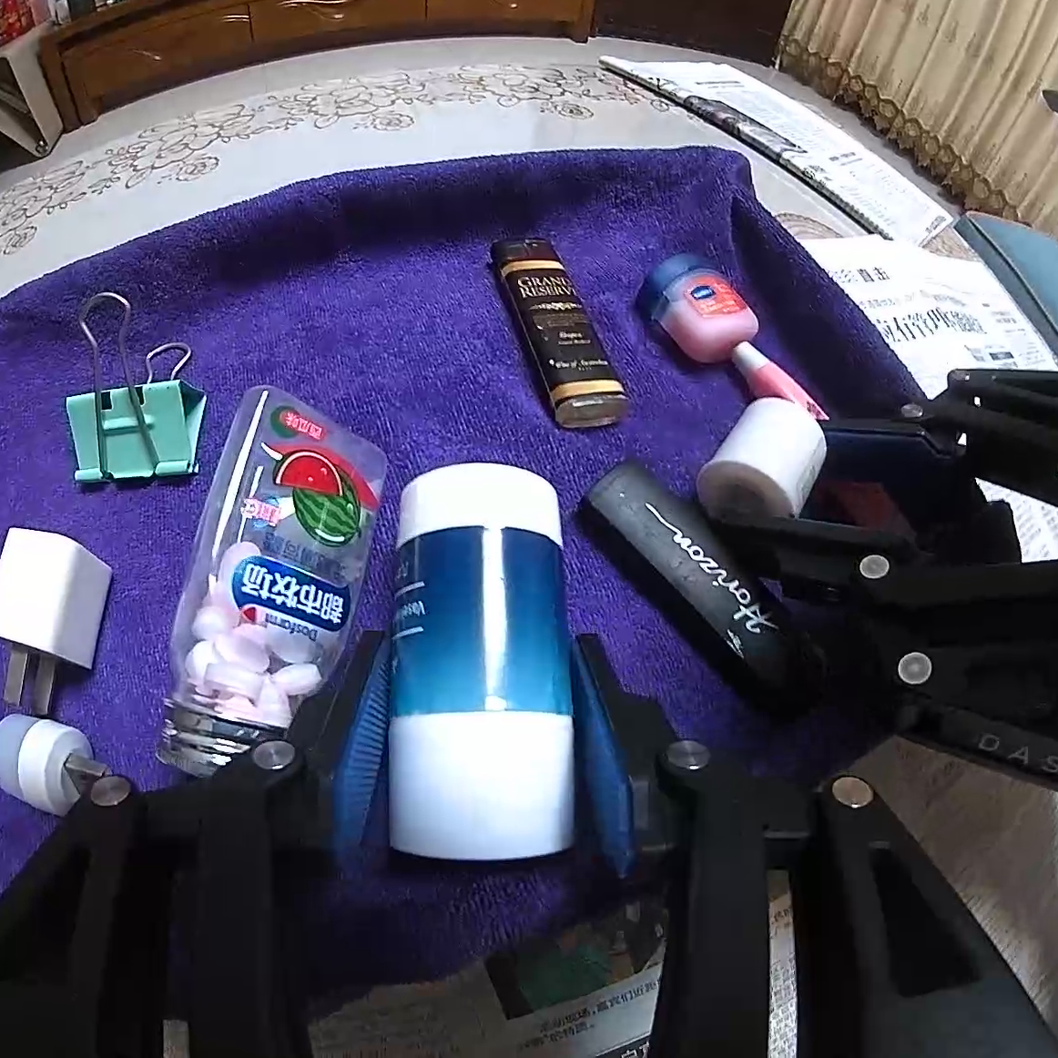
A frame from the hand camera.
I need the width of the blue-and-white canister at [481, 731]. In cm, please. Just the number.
3.2
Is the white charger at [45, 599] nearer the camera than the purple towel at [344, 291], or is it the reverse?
white charger
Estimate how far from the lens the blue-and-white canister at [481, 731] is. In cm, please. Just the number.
8.7
